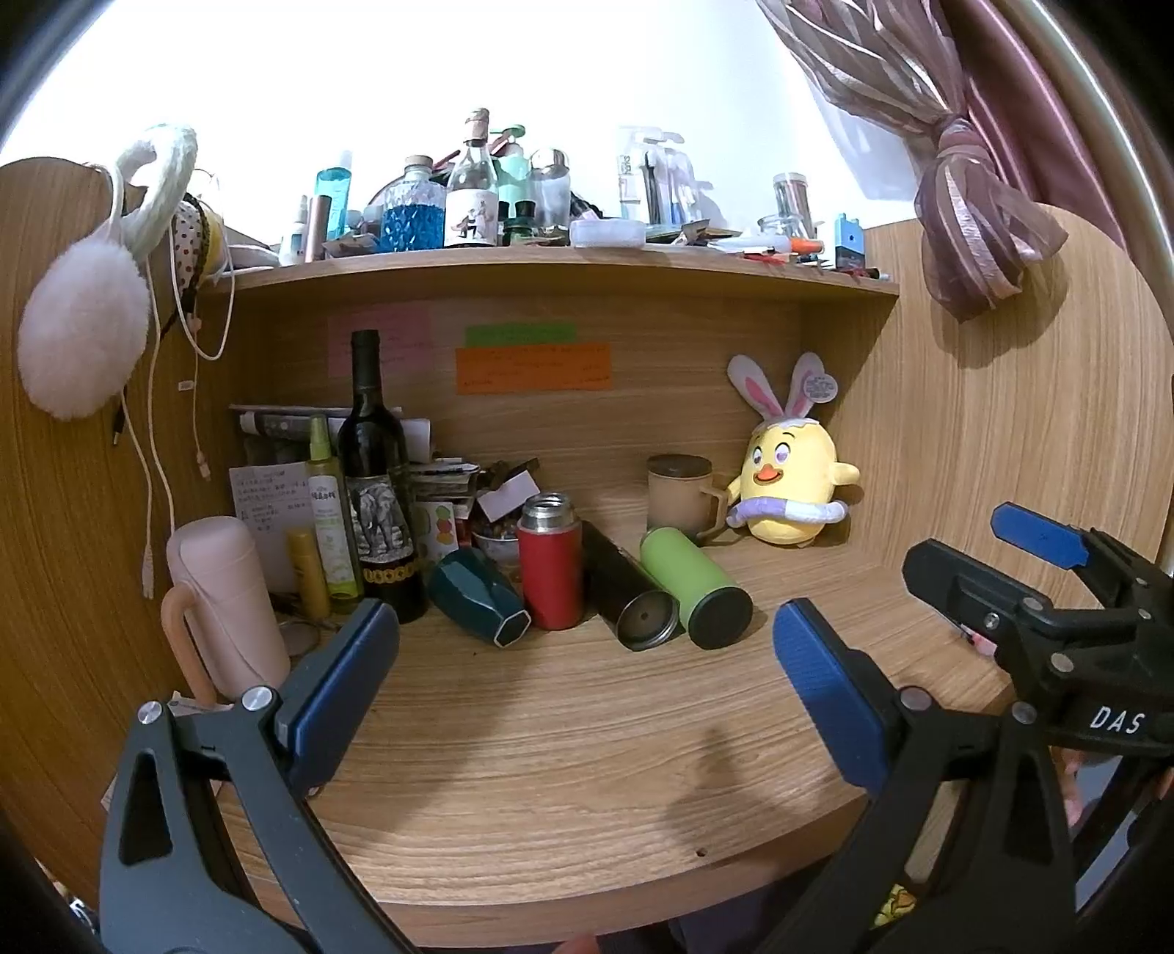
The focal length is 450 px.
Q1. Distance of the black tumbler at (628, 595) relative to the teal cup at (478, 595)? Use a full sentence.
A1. Measured point to point, the teal cup at (478, 595) and the black tumbler at (628, 595) are 136 millimeters apart.

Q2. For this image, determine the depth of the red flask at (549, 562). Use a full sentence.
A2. The depth of the red flask at (549, 562) is 405 millimeters.

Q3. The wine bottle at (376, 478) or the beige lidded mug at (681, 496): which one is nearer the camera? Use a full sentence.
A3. Of the wine bottle at (376, 478) and the beige lidded mug at (681, 496), the one in front from the camera's view is the wine bottle.

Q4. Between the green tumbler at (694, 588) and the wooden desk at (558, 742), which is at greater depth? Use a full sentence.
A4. From the camera's viewpoint, the farther of the green tumbler at (694, 588) and the wooden desk at (558, 742) is the green tumbler.

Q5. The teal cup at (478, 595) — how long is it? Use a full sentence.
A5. The real-world length of the teal cup at (478, 595) comes to approximately 107 millimeters.

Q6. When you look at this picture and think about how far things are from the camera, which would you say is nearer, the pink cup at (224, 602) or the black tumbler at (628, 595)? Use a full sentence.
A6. Depth-wise, of the pink cup at (224, 602) and the black tumbler at (628, 595), the nearer is the pink cup.

